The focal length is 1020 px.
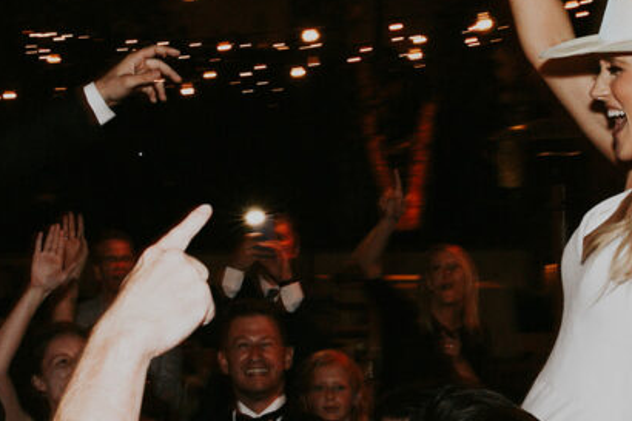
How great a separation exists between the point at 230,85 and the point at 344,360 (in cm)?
588

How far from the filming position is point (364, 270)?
17.0 ft

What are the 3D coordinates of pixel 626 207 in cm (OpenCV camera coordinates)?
(52, 0, 179)

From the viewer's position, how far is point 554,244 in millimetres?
8088

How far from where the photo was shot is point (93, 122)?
210 cm

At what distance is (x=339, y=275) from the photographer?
6.98 meters

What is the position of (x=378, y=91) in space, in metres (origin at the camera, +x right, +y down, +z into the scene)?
(0.49, -0.96, 8.40)

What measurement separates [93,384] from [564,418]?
48.0 inches

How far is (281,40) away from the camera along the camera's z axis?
844cm

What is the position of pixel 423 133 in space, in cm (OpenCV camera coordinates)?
(86, -63, 851)

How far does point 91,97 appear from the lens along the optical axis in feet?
6.91

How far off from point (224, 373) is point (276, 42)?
17.3ft

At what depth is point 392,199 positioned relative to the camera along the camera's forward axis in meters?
5.35

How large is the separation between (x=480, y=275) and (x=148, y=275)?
827 cm

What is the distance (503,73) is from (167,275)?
7.31 metres

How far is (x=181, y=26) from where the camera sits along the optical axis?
25.4ft

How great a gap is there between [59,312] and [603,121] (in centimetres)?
266

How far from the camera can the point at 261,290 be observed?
4640 mm
